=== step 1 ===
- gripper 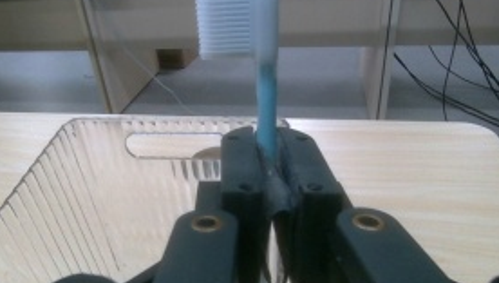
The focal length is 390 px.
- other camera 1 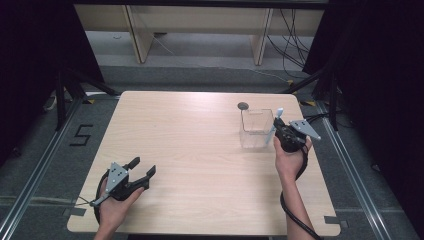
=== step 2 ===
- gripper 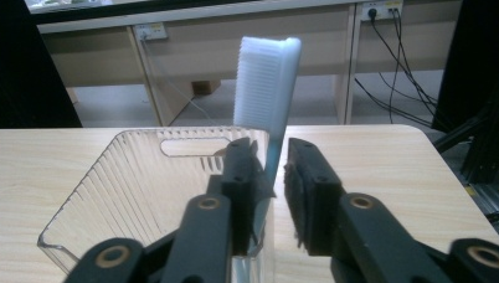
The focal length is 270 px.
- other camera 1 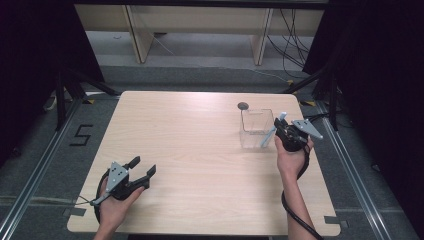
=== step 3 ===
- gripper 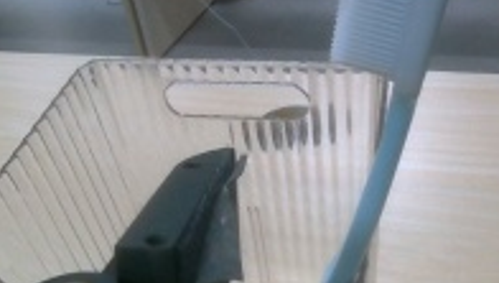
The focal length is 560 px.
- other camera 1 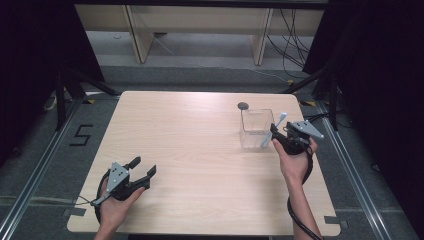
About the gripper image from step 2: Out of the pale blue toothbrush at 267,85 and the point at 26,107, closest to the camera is the pale blue toothbrush at 267,85.
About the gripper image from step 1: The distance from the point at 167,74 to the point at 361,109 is 1.1 meters.
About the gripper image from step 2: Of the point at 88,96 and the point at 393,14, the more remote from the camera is the point at 88,96.
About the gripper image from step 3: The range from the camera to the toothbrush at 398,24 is 0.1 meters.
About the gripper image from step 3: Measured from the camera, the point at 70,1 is 2.5 meters away.
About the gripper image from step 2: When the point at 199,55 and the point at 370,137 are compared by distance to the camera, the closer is the point at 370,137.
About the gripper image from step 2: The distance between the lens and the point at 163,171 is 0.2 meters.
